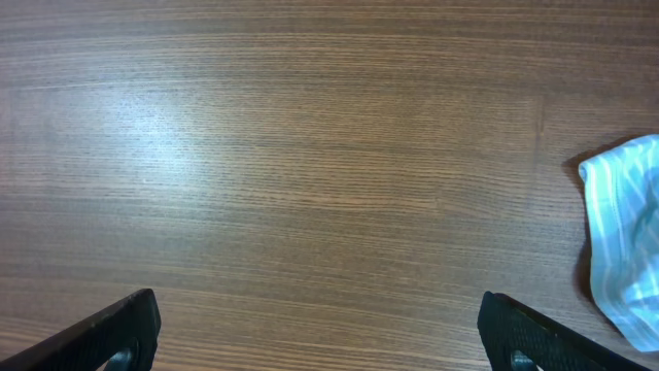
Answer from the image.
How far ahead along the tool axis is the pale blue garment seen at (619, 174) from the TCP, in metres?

Roughly 0.163 m.

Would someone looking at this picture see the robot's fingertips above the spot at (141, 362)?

Yes.

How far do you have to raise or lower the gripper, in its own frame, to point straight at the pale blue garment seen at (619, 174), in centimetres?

Go 2.7 cm down.

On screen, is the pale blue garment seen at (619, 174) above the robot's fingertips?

Yes.

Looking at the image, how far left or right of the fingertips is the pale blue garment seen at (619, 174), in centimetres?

Best guess: 22.3 cm to the right.

